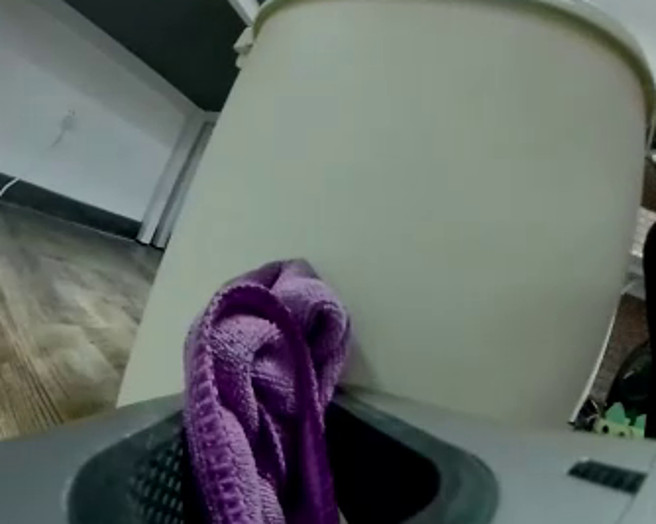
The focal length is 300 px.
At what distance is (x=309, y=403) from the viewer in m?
0.092

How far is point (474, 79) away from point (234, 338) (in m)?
0.138

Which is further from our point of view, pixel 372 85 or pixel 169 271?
pixel 169 271

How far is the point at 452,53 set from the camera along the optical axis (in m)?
0.115

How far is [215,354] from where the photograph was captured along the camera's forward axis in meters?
0.081

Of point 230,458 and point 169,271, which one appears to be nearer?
point 230,458

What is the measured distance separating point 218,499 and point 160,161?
1483 millimetres

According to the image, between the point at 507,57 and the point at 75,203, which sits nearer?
the point at 507,57

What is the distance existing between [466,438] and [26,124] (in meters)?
1.298

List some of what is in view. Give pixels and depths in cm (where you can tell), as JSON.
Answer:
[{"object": "trash bin", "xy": [433, 183]}, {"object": "cloth", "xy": [266, 458], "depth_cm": 8.3}]

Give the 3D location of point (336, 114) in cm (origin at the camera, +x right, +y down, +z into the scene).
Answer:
(0.6, -6.8, 13.0)

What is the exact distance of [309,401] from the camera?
0.092 metres

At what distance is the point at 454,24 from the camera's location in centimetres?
11.5

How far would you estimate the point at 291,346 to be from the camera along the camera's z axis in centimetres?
9.5

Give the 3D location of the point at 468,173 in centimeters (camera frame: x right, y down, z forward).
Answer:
(5.5, -3.3, 11.0)

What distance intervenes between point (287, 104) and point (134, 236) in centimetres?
140.1

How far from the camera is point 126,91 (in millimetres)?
927

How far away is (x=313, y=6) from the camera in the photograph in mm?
144
